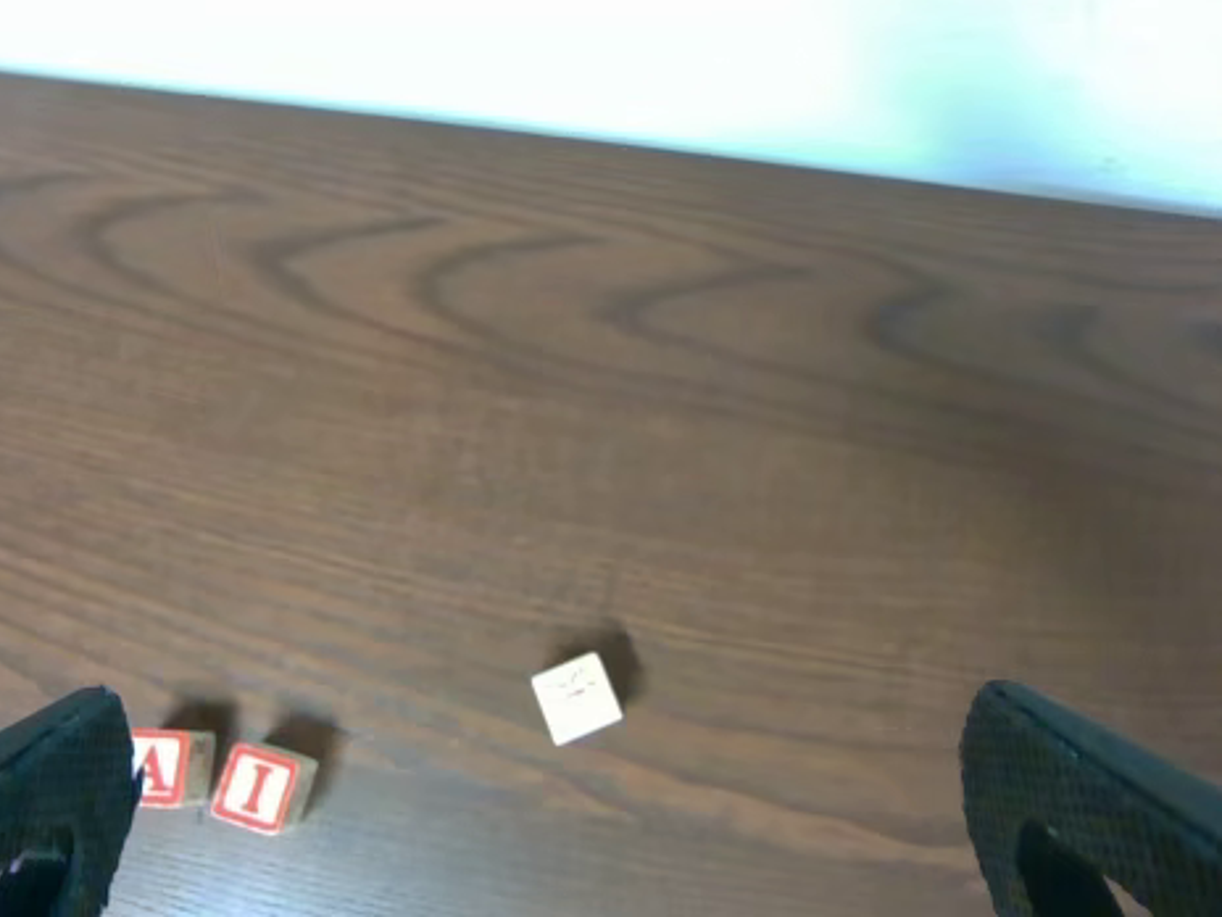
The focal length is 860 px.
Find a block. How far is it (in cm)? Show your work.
Pixel: (575, 689)
Edges: (543, 712), (609, 684)
Size in pixels = √((609 - 543)² + (712 - 684)²) = 72 px
Real size ≈ 3.0 cm
Depth = focal length × real size / size in pixels = 860 × 3.0 / 72 = 35.8 cm
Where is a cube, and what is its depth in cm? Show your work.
Pixel: (169, 749)
Edges: (173, 731), (173, 807)
Size in pixels = 807 - 731 = 76 px
Real size ≈ 3.1 cm
Depth = focal length × real size / size in pixels = 860 × 3.1 / 76 = 35.1 cm
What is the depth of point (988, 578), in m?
0.400
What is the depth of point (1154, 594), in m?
0.392
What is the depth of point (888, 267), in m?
0.456
